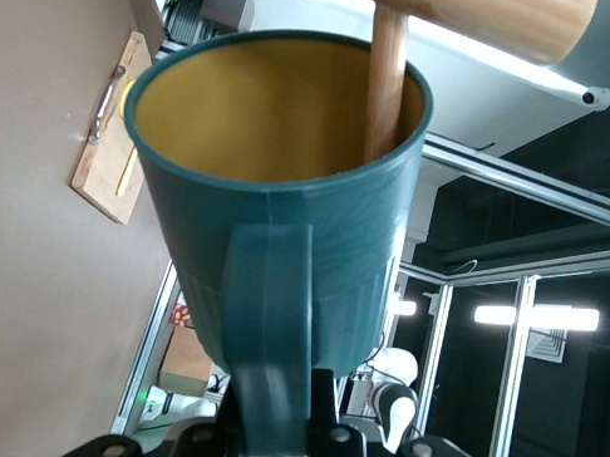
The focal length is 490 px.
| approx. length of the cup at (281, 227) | 106 mm |
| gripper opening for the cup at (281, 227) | 63 mm |
